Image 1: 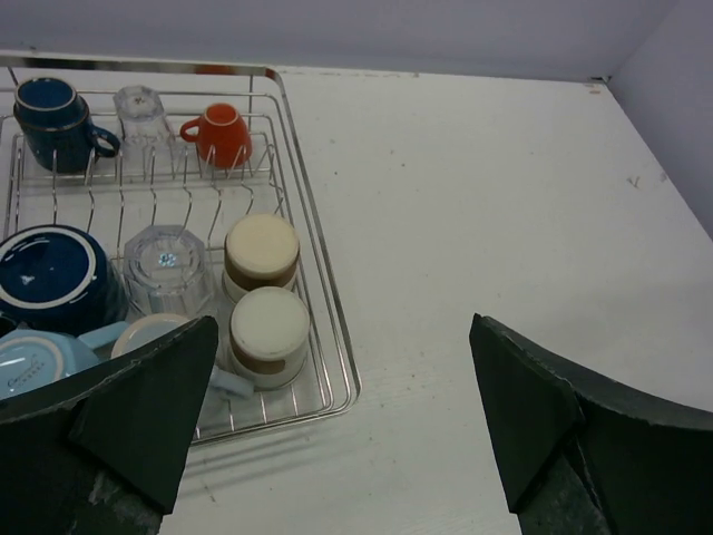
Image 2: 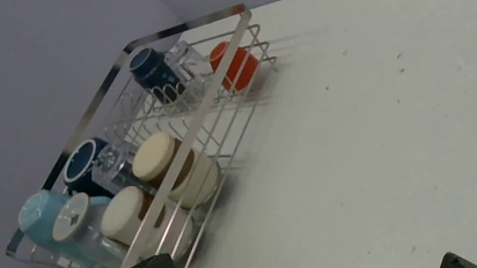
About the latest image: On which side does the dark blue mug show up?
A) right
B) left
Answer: B
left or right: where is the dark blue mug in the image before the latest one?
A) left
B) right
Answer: A
